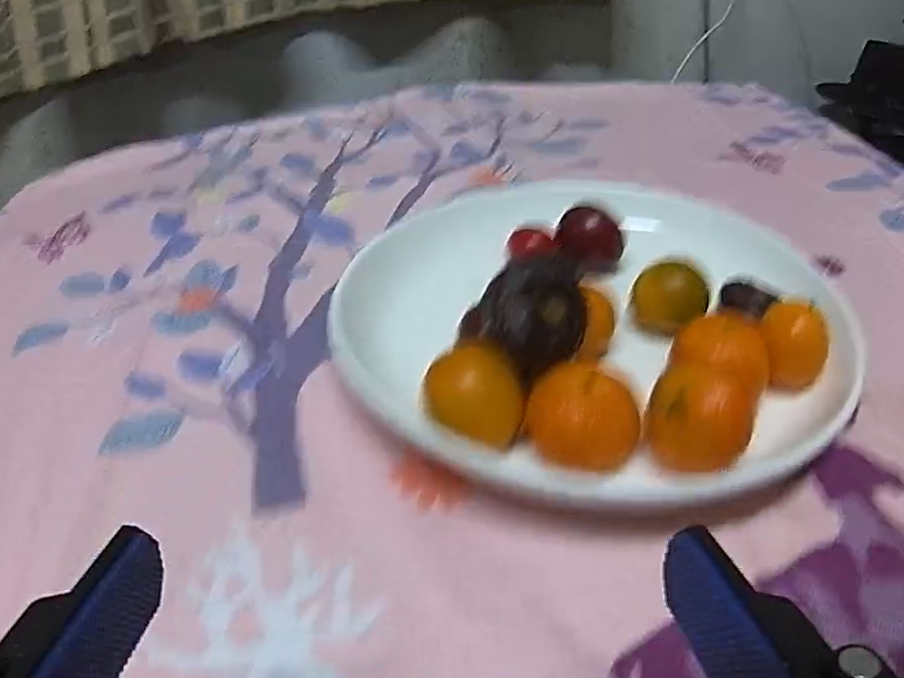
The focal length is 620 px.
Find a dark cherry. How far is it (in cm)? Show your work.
Pixel: (584, 232)
Edge pixels: (563, 215), (620, 258)
Size in the image = sqrt((620 - 563)^2 + (258 - 215)^2) = 71 px
Actual size ≈ 4.0 cm
Distance = focal length * actual size / size in the image = 620 * 4.0 / 71 = 34.9 cm
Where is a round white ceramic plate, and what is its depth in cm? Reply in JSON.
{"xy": [411, 283], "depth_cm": 33.3}
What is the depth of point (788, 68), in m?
1.051
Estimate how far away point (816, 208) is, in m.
0.397
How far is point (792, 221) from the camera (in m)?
0.384
